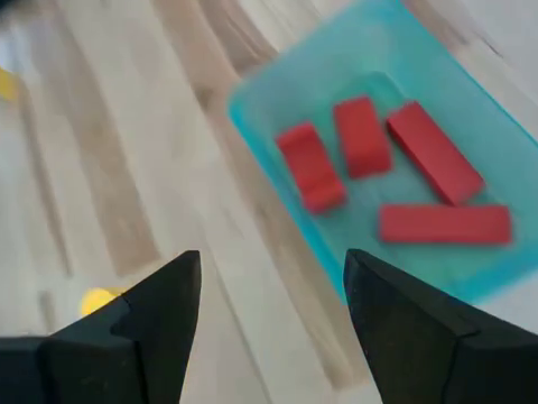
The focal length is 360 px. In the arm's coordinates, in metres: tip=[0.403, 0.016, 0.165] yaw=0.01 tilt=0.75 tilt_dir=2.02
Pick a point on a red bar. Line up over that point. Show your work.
Red bar: at (450, 173)
Spot straight below the gripper: (341, 296)
Gap right in the image ~ 0.077 m
Gap up in the image ~ 0.075 m
Image right, in the arm's axes = (cos(yaw), sin(yaw)) = (cos(0.01), sin(0.01)) = (1.000, 0.010)
Image up, in the arm's axes = (-sin(yaw), cos(yaw)) = (-0.010, 1.000)
Move = gap right * image right + gap up * image up = 0.077 * (1.000, 0.010) + 0.075 * (-0.010, 1.000) = (0.076, 0.076) m
Goal = tip + move = (0.403, 0.016) + (0.076, 0.076) = (0.479, 0.092) m
Distance to move = sqrt(0.076**2 + 0.076**2) = 0.107 m
Lined up before the move (within 0.02 m)? 0.107 >= 0.02, so no
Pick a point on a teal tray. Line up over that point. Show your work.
Teal tray: at (372, 55)
Spot straight below the gripper: (341, 296)
Gap right in the image ~ 0.039 m
Gap up in the image ~ 0.176 m
Image right, in the arm's axes = (cos(yaw), sin(yaw)) = (cos(0.01), sin(0.01)) = (1.000, 0.010)
Image up, in the arm's axes = (-sin(yaw), cos(yaw)) = (-0.010, 1.000)
Move = gap right * image right + gap up * image up = 0.039 * (1.000, 0.010) + 0.176 * (-0.010, 1.000) = (0.037, 0.176) m
Goal = tip + move = (0.403, 0.016) + (0.037, 0.176) = (0.440, 0.192) m
Distance to move = sqrt(0.037**2 + 0.176**2) = 0.180 m
Lined up before the move (within 0.02 m)? 0.180 >= 0.02, so no
